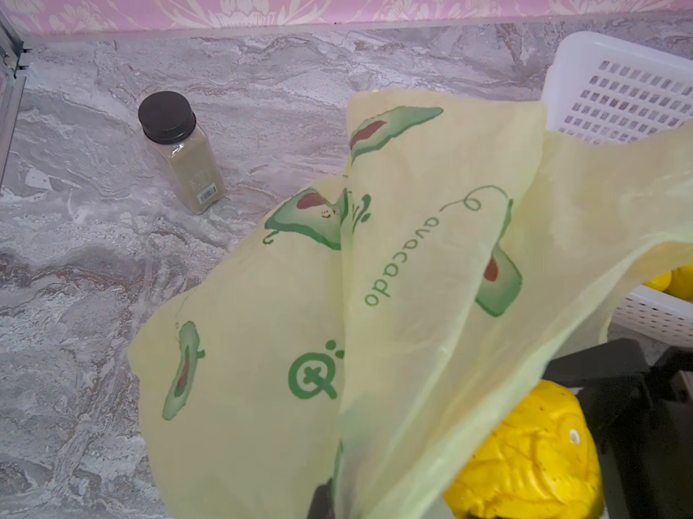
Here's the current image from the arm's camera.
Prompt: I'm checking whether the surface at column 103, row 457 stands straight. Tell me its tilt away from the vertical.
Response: 90°

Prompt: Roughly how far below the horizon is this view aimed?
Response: 62°

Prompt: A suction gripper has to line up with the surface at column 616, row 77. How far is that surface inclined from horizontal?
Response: 78°

